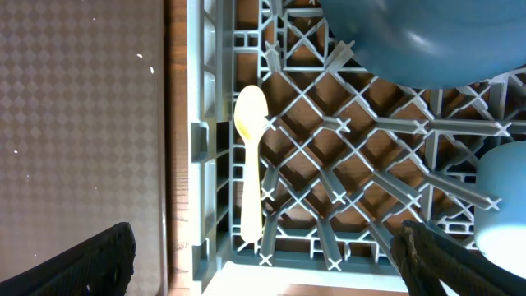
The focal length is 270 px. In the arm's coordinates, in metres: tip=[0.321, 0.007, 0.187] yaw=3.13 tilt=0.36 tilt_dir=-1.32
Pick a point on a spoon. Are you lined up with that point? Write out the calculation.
Spoon: pixel (251, 111)
Where the gripper would land: (277, 167)
Gap right in the image ≈ -0.026 m
Gap up in the image ≈ 0.055 m
Image right, in the arm's axes = (cos(yaw), sin(yaw)) = (cos(3.13), sin(3.13)) = (-1.000, 0.012)
Image up, in the arm's axes = (-sin(yaw), cos(yaw)) = (-0.012, -1.000)
Move = gap right × image right + gap up × image up = -0.026 × (-1.000, 0.012) + 0.055 × (-0.012, -1.000) = (0.025, -0.055) m
Goal = tip + move = (0.321, 0.007) + (0.025, -0.055) = (0.346, -0.048) m
Distance to move = √(0.025² + (-0.055)²) = 0.060 m
Lined up (within 0.02 m)? 0.060 ≥ 0.02, so no
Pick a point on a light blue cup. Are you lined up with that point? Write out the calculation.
Light blue cup: pixel (501, 169)
Where the gripper would land: (277, 167)
Gap right in the image ≈ 0.176 m
Gap up in the image ≈ 0.009 m
Image right, in the arm's axes = (cos(yaw), sin(yaw)) = (cos(3.13), sin(3.13)) = (-1.000, 0.012)
Image up, in the arm's axes = (-sin(yaw), cos(yaw)) = (-0.012, -1.000)
Move = gap right × image right + gap up × image up = 0.176 × (-1.000, 0.012) + 0.009 × (-0.012, -1.000) = (-0.176, -0.007) m
Goal = tip + move = (0.321, 0.007) + (-0.176, -0.007) = (0.145, 0.000) m
Distance to move = √((-0.176)² + (-0.007)²) = 0.176 m
Lined up (within 0.02 m)? 0.176 ≥ 0.02, so no
